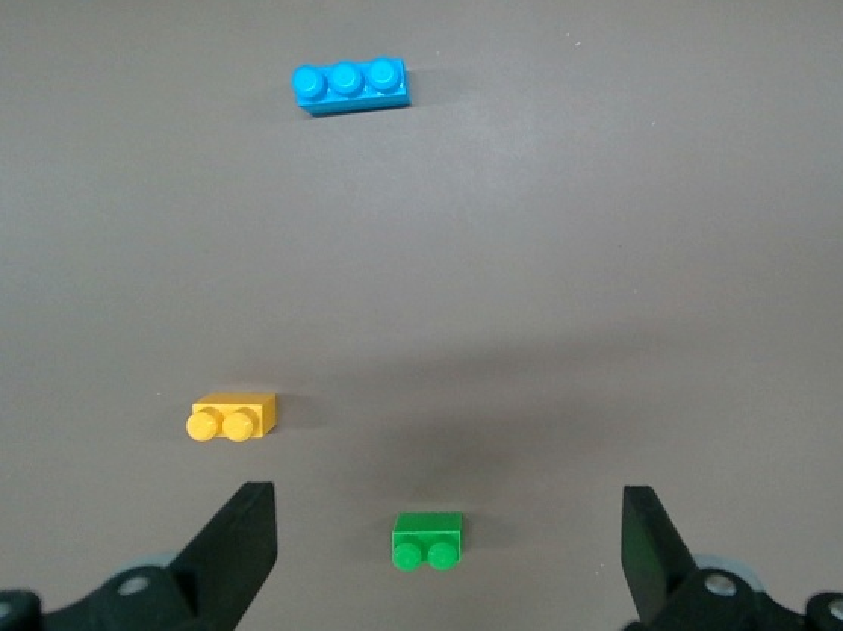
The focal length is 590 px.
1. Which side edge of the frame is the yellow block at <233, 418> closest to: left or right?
left
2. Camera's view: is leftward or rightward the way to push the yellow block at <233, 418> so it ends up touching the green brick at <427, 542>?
rightward
